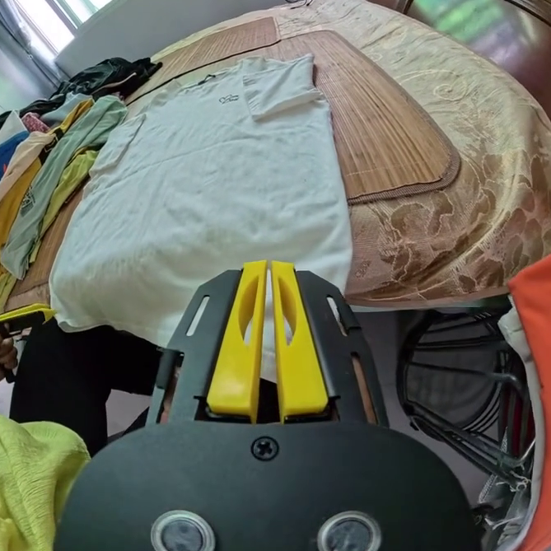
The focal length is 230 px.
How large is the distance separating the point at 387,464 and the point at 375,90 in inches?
18.97

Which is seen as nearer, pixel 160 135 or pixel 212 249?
pixel 212 249

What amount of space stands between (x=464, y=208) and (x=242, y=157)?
29.6cm

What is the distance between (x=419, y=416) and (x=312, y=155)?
0.66m

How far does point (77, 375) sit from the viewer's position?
0.34m

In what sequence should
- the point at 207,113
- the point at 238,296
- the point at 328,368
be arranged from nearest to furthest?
the point at 328,368
the point at 238,296
the point at 207,113

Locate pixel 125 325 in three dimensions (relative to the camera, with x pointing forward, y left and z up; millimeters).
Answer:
(346, 262, -89)

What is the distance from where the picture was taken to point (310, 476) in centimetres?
4.0

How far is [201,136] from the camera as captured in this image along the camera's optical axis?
362 millimetres

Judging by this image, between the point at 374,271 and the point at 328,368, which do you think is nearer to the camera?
the point at 328,368

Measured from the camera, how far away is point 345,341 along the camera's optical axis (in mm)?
77

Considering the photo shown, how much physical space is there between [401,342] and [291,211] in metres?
0.64

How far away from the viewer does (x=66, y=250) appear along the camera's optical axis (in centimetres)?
37.0

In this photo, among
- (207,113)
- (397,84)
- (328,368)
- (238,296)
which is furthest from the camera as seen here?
(207,113)

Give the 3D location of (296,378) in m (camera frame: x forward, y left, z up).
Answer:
(0.067, -0.007, -0.032)

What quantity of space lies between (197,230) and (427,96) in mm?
426

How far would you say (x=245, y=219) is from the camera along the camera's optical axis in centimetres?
26.0

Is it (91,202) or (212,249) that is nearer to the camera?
(212,249)

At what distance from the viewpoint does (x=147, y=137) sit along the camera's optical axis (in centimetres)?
43.2

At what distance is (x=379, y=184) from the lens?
0.787ft

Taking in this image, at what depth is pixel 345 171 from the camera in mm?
259

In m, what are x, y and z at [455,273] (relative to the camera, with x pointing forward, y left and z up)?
(0.220, -0.209, 0.001)

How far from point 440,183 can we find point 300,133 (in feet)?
0.65
